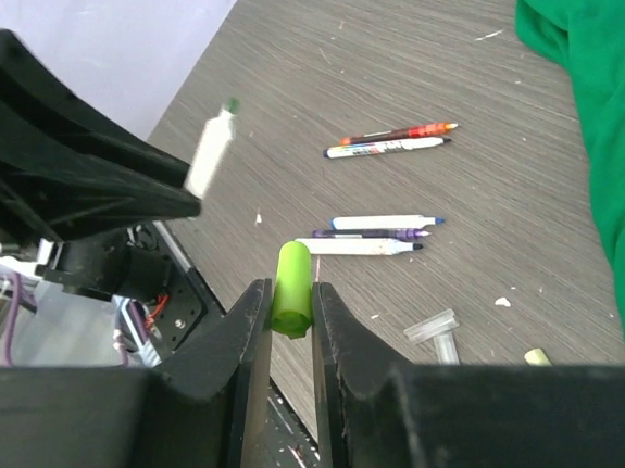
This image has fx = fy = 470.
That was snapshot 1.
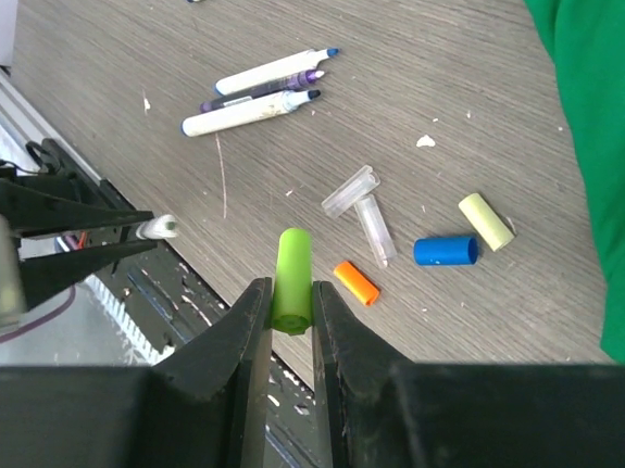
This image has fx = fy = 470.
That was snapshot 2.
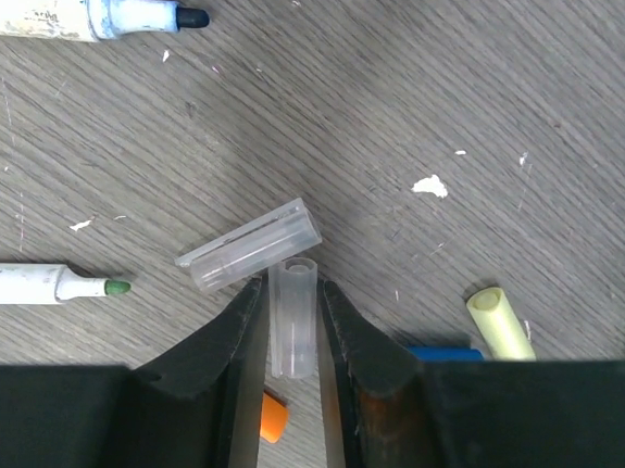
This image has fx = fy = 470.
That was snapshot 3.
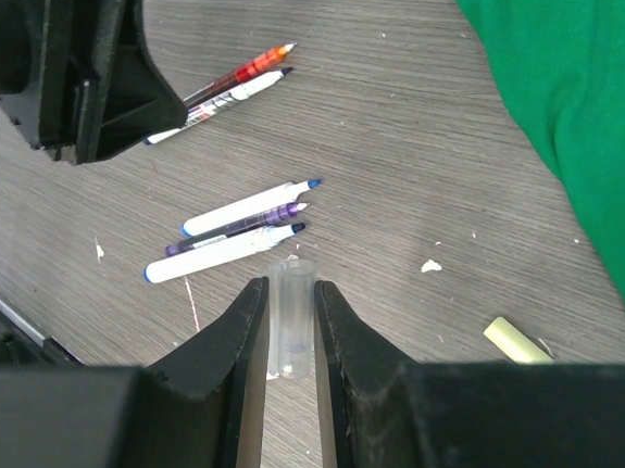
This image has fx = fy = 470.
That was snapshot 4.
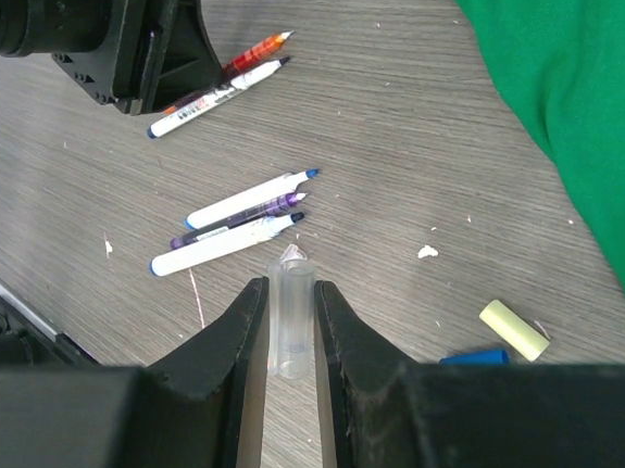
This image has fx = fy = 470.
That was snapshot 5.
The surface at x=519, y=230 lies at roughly 22.3 centimeters from the camera.
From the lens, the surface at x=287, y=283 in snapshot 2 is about 14.0 centimeters away.
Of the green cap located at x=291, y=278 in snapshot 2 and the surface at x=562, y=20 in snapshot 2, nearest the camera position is the green cap located at x=291, y=278 in snapshot 2.
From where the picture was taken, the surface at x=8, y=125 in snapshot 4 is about 47.0 centimeters away.
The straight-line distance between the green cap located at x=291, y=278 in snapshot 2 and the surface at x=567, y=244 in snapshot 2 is 15.2 centimeters.
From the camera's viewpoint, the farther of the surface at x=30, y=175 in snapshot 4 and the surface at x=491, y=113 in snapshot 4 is the surface at x=30, y=175 in snapshot 4.
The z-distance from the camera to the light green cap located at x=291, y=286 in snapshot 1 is 14.0 centimeters.
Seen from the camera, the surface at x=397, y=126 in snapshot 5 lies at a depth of 25.8 centimeters.
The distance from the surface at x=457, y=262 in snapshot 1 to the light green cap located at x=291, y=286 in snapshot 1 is 26.6 centimeters.
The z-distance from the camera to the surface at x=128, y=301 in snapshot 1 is 61.8 centimeters.
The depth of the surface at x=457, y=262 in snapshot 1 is 37.6 centimeters.
